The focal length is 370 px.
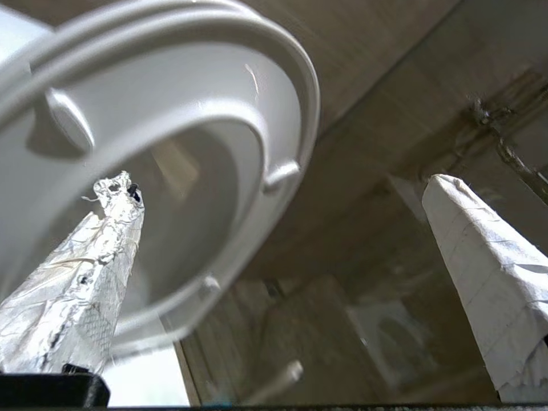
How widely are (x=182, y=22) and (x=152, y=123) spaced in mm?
75

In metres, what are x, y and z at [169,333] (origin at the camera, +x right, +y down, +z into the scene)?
(-0.167, 0.206, 0.582)

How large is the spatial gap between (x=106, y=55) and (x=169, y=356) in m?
0.52

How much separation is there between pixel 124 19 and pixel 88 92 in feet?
0.17

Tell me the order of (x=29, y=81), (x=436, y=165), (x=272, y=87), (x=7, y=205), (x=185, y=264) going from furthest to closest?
(x=436, y=165) → (x=185, y=264) → (x=272, y=87) → (x=7, y=205) → (x=29, y=81)

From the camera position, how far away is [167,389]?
1.866 ft

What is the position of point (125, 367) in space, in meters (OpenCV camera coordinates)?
(-0.224, 0.247, 0.544)

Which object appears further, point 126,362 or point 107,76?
point 126,362

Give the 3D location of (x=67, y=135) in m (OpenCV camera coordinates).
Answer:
(-0.138, -0.047, 0.239)

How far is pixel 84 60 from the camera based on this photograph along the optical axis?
0.22m

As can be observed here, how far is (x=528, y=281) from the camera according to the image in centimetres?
8.6

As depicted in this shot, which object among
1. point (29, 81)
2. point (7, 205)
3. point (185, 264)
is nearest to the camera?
point (29, 81)

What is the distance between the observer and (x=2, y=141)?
0.23 m

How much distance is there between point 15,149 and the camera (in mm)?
235

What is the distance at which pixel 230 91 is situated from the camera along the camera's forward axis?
0.31 meters

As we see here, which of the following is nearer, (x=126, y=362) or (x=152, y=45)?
(x=152, y=45)

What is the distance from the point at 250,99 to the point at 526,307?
28.4 centimetres

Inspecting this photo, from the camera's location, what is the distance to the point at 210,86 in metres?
0.29

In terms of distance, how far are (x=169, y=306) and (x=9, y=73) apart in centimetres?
41.0

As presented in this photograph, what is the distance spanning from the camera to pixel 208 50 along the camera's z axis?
10.63 inches

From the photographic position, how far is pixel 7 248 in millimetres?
281

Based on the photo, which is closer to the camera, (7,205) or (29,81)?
(29,81)

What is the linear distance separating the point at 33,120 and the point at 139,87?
7.1 cm
